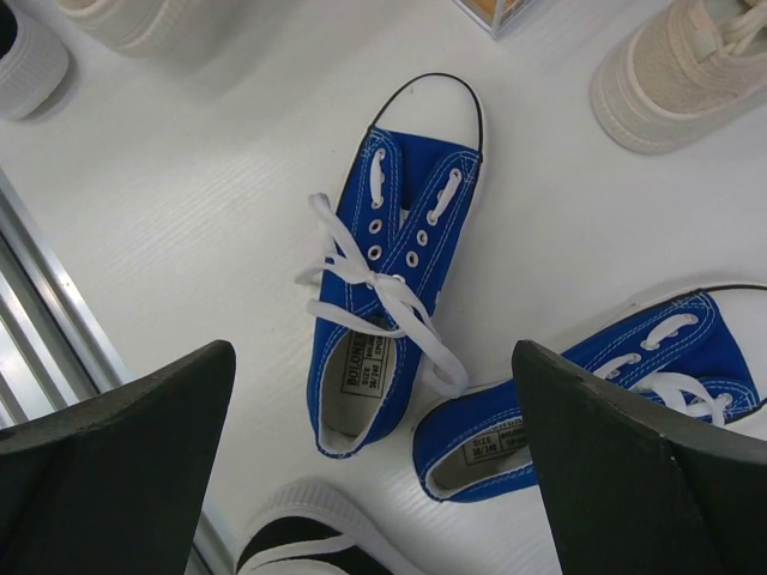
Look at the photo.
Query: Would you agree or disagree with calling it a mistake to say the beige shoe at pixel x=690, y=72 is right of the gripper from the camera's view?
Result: Disagree.
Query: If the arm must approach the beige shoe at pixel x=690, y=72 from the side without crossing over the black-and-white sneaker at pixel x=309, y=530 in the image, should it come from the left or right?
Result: Right.
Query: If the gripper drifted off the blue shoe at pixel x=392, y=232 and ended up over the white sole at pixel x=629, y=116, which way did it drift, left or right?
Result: Right.
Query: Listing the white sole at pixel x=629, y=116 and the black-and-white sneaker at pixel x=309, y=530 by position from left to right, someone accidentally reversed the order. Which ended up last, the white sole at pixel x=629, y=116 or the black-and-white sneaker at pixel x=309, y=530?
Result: The black-and-white sneaker.
